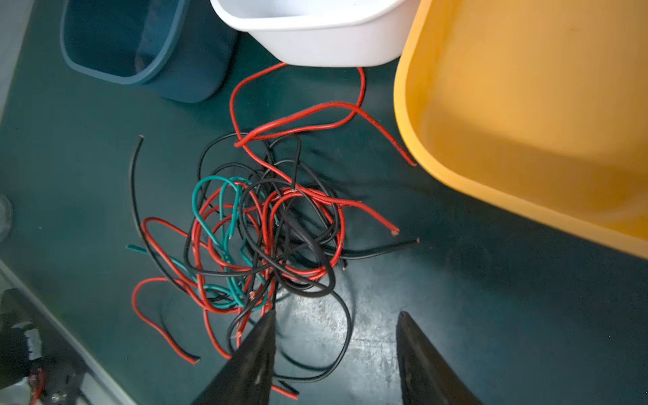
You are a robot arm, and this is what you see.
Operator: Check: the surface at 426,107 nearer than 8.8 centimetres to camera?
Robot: no
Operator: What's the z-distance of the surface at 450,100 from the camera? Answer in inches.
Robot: 6.4 inches
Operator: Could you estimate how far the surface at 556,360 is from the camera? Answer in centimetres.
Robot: 13.8 centimetres
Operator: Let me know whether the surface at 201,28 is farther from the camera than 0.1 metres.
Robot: yes
